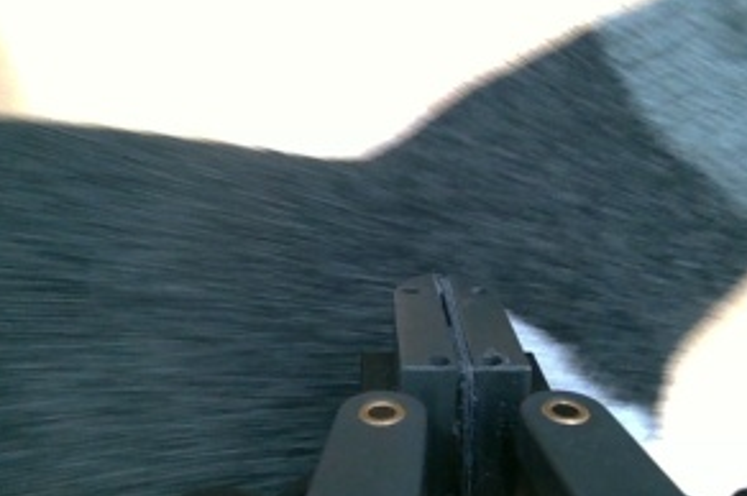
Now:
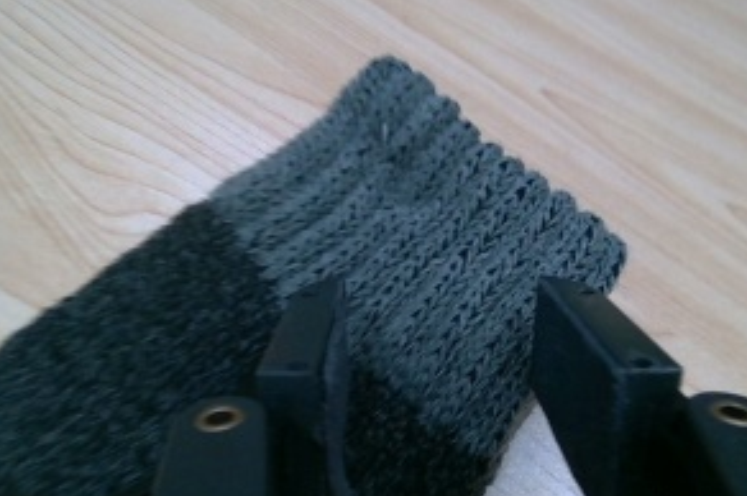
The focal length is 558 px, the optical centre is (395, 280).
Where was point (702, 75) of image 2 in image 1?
out of view
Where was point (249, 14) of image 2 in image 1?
out of view
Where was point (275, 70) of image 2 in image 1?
out of view
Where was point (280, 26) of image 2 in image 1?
out of view
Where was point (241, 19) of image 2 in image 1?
out of view
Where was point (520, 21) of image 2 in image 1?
out of view
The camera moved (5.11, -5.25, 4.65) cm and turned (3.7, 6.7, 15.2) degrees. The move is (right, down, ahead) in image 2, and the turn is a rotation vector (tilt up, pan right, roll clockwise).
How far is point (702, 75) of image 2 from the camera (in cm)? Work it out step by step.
In image 1: out of view, so can't triangulate
Depth by eye ~ 22.5 cm
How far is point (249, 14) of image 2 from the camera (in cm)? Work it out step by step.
In image 1: out of view, so can't triangulate
Depth by eye ~ 21.2 cm
